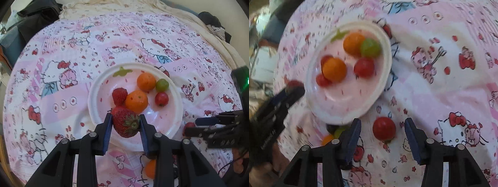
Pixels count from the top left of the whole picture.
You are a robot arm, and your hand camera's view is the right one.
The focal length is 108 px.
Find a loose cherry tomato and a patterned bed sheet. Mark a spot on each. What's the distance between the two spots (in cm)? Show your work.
Loose cherry tomato: at (384, 128), depth ≈ 12.5 cm
Patterned bed sheet: at (448, 85), depth ≈ 12.1 cm
Difference across the image ≈ 9.9 cm
Depth difference = 12.5 - 12.1 = 0.4 cm
Straight-line distance = √(difference across the image² + depth difference²) = √(9.9² + 0.4²) = 9.9 cm
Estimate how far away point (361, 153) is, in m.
0.153
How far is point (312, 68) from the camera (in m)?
0.208
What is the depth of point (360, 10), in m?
0.189
